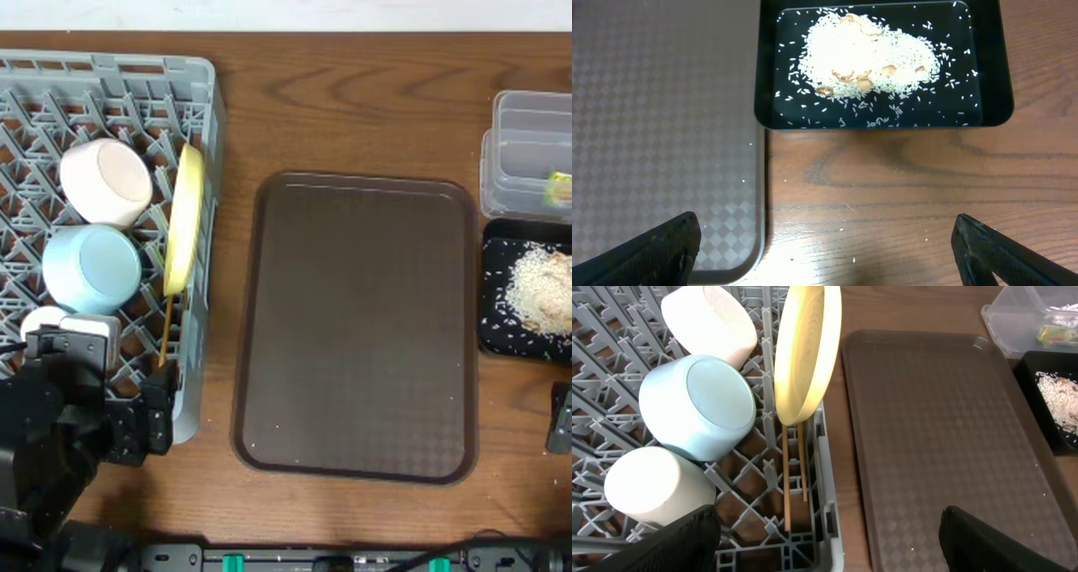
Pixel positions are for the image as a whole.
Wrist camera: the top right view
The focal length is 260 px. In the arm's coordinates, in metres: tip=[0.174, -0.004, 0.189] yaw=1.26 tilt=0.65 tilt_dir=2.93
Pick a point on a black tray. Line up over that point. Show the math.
Black tray: at (920, 108)
Where the gripper would land: (836, 211)
Offset right in the image: about 0.099 m
Offset up in the image: about 0.117 m
Image right, in the arm's axes = (cos(yaw), sin(yaw)) = (cos(1.26), sin(1.26)) = (0.306, 0.952)
Image up, in the arm's axes = (-sin(yaw), cos(yaw)) = (-0.952, 0.306)
Move = offset right * image right + offset up * image up = 0.099 * (0.306, 0.952) + 0.117 * (-0.952, 0.306) = (-0.081, 0.130) m
Target = tip + move = (0.174, -0.004) + (-0.081, 0.130) = (0.093, 0.126) m
Length of the move = sqrt((-0.081)^2 + 0.130^2) = 0.153 m
Already lined up (within 0.02 m)? 0.153 >= 0.02, so no
